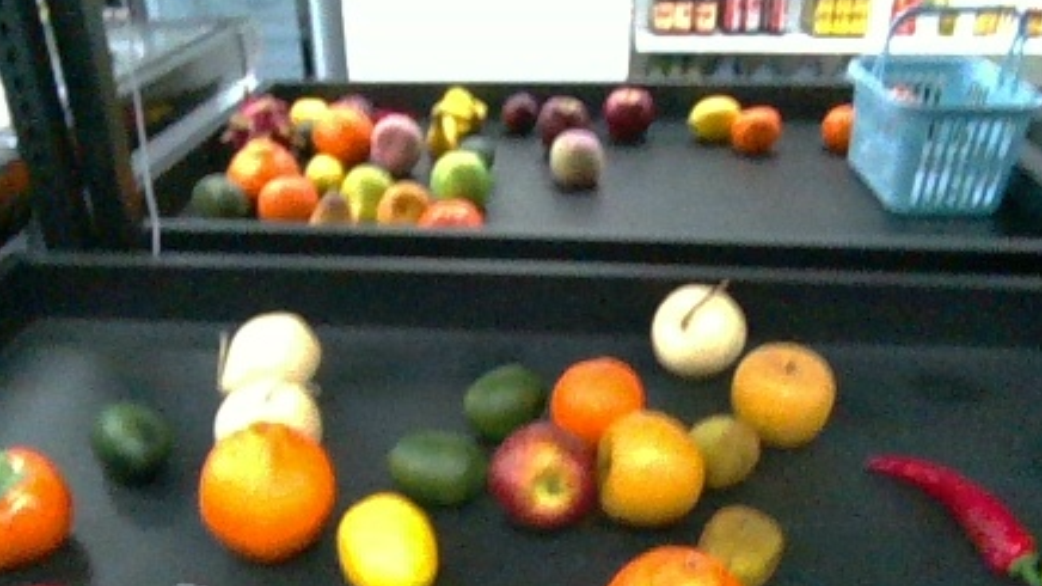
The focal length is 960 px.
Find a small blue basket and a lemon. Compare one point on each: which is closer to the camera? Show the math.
Small blue basket: pixel (940, 123), depth: about 136.0 cm
Lemon: pixel (388, 548), depth: about 65.7 cm
Comparison: 65.7 < 136.0
Answer: lemon
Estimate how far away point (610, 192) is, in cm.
152.3
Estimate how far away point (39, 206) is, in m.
1.012
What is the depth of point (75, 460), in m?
0.843
